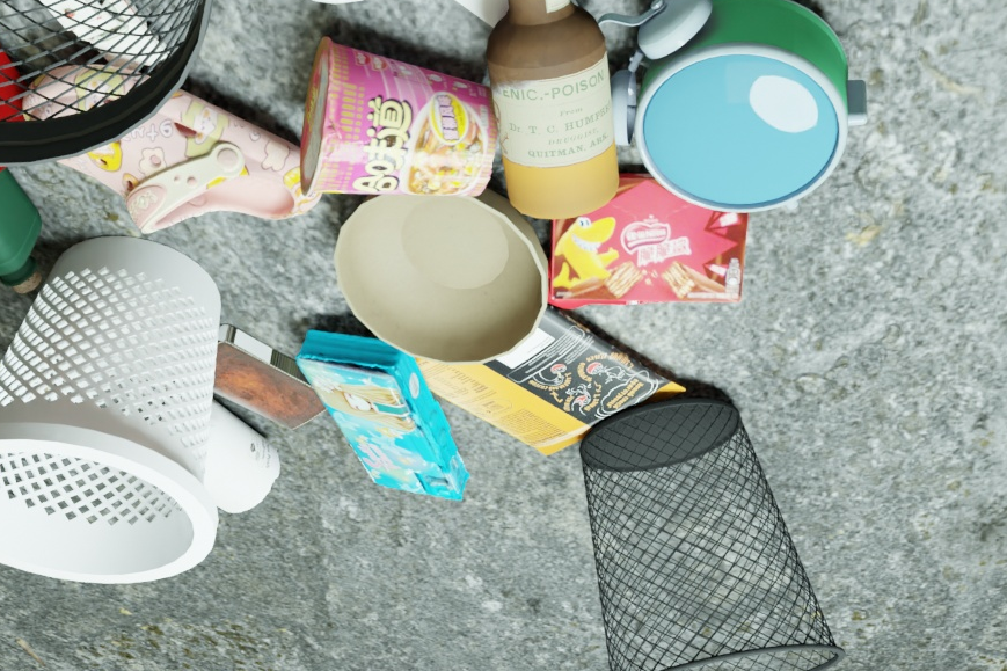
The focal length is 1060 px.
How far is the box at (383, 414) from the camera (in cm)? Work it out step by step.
Endpoints: (339, 333), (448, 499)
Physical size: about 17.0 cm
Size in the image = sqrt((448 - 339)^2 + (499 - 333)^2) = 199 px
Distance = focal length * physical size / size in the image = 1060 * 17.0 / 199 = 90.6 cm
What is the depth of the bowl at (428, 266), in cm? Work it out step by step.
Endpoints: (336, 277), (546, 277)
Physical size: about 14.9 cm
Size in the image = 546 - 336 = 210 px
Distance = focal length * physical size / size in the image = 1060 * 14.9 / 210 = 75.2 cm
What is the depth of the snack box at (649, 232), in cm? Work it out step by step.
Endpoints: (551, 241), (745, 241)
Physical size: about 13.5 cm
Size in the image = 745 - 551 = 194 px
Distance = focal length * physical size / size in the image = 1060 * 13.5 / 194 = 73.8 cm
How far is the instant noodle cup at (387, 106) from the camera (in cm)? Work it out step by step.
Endpoints: (303, 122), (496, 122)
Physical size: about 11.9 cm
Size in the image = 496 - 303 = 193 px
Distance = focal length * physical size / size in the image = 1060 * 11.9 / 193 = 65.4 cm
